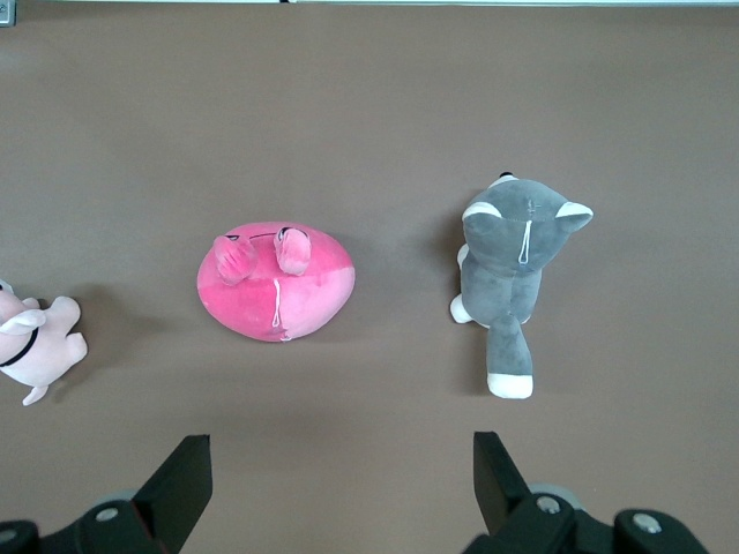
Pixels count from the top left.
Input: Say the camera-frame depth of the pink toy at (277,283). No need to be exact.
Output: 48 centimeters
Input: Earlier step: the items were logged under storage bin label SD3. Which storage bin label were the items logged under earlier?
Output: SD3
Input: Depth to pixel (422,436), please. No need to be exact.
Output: 63 centimeters
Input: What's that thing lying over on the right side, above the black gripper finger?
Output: a grey and white stuffed animal
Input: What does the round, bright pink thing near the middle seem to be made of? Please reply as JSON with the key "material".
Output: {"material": "soft plush fabric"}
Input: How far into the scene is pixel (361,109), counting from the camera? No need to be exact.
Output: 64 centimeters
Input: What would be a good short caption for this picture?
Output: Three plush toys before a robot gripper
